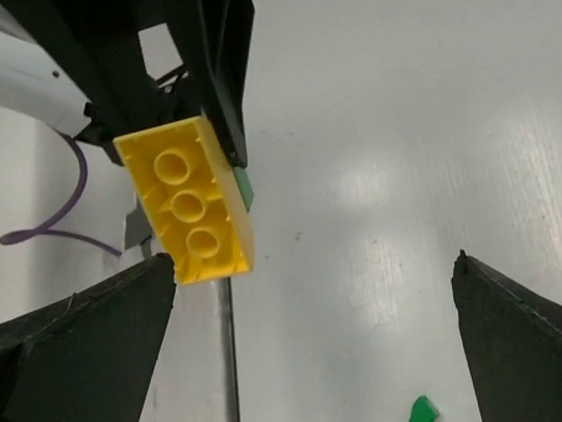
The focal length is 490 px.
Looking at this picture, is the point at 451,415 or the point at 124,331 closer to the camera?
the point at 124,331

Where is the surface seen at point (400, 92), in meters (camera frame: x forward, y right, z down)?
(0.499, 0.125, -0.125)

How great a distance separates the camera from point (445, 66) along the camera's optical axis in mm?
483

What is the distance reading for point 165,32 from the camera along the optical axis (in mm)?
684

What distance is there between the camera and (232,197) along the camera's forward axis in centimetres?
19.0

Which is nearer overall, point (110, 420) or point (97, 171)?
point (110, 420)

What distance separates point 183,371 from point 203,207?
38.8cm

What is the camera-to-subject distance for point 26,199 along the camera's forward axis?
73.5cm

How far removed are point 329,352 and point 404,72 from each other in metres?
0.30

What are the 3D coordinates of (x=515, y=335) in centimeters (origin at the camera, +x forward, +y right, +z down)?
(9.4, 4.7, 2.5)

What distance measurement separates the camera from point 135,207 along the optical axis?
64.1 centimetres

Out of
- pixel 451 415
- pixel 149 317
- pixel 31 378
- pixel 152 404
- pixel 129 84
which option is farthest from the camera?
pixel 152 404

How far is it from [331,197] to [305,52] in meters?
0.19

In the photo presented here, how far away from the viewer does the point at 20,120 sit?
0.79 m

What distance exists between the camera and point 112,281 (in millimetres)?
122

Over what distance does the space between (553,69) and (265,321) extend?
372mm

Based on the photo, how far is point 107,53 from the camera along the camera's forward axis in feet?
0.63

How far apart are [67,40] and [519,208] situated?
377mm

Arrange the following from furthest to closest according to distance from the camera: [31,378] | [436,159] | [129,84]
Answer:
[436,159]
[129,84]
[31,378]

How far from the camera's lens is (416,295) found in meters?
0.44

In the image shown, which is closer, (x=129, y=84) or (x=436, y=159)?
(x=129, y=84)

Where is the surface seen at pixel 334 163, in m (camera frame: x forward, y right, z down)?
(0.513, 0.058, -0.050)

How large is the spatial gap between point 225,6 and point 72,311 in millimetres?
137
